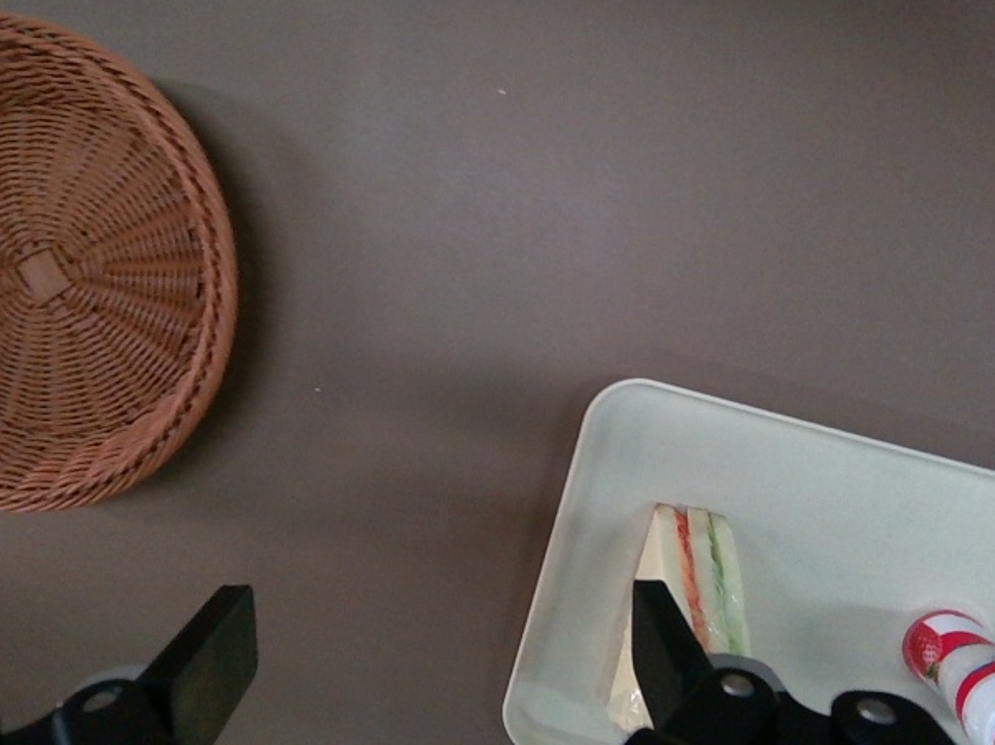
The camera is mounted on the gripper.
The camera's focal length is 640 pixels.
- What's the planar correction from the current tool axis to the round reddish-brown wicker basket located at (95, 265) in centimeters?
- The offset is 24.1 cm to the left and 7.0 cm up.
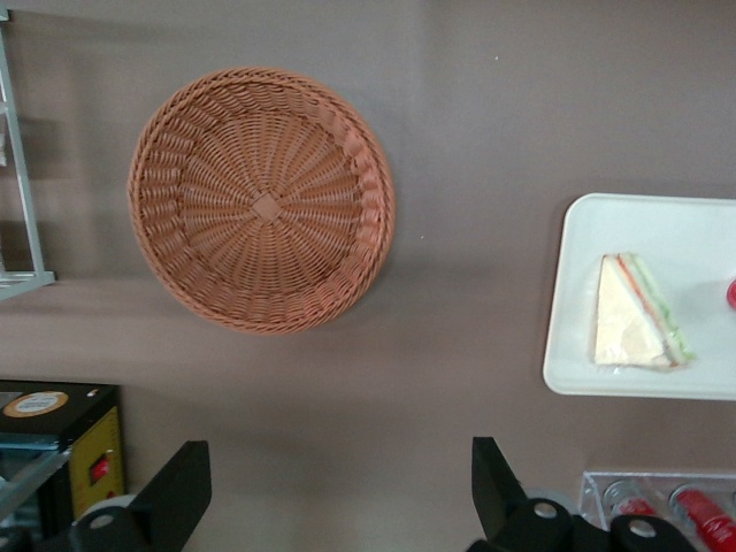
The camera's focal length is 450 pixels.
- What's the planar correction from the current tool axis to the basket located at (261, 186) in centimeters?
- The offset is 11.6 cm to the left and 10.3 cm up.
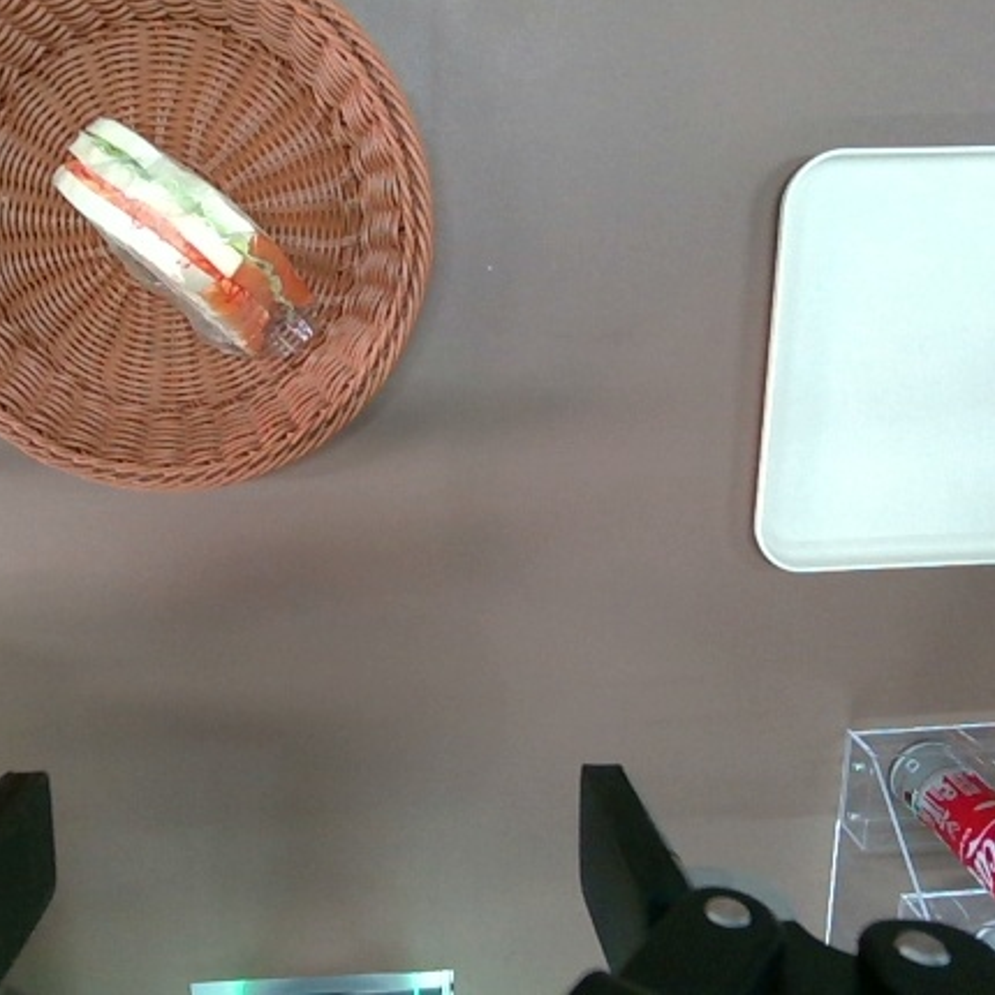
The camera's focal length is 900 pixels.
- What's the planar correction from the current tool axis to the round reddish-brown wicker basket located at (172, 28) in centimeters?
- The offset is 9.8 cm to the left and 22.7 cm up.
